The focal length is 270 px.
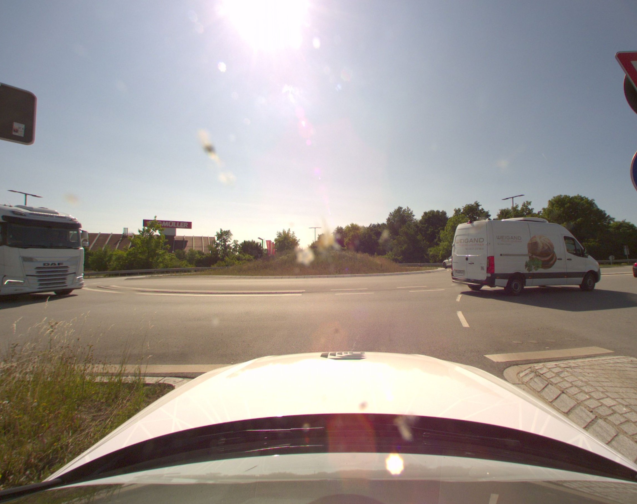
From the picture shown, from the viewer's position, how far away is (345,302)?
8485 mm

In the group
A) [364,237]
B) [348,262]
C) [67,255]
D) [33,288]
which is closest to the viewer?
[33,288]

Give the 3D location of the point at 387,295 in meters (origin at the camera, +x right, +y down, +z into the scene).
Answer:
(2.48, 1.50, 9.47)

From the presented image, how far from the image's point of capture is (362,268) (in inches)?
932

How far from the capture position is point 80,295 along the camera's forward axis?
41.3 ft

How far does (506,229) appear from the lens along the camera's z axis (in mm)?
8833

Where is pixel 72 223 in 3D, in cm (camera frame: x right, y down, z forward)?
(-1102, -130, 1315)

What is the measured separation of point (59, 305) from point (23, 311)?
96cm

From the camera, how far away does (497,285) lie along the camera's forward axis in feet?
28.3

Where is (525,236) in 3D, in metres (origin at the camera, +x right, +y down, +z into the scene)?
(7.29, -0.54, 8.95)

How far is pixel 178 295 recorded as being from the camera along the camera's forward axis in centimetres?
1126

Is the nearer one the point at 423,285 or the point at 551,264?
the point at 551,264

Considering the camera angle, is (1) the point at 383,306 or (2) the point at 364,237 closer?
(1) the point at 383,306

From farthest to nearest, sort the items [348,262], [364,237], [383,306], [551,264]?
[364,237]
[348,262]
[551,264]
[383,306]

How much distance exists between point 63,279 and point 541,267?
19085 millimetres

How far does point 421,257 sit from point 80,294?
4781 centimetres

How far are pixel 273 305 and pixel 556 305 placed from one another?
26.1 feet

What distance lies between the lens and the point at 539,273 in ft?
29.2

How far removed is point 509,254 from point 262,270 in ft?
72.9

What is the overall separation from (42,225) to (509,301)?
17.9m

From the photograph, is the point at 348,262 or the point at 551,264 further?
the point at 348,262

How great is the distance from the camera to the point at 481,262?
8.56 metres

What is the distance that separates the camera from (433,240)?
63.0 metres
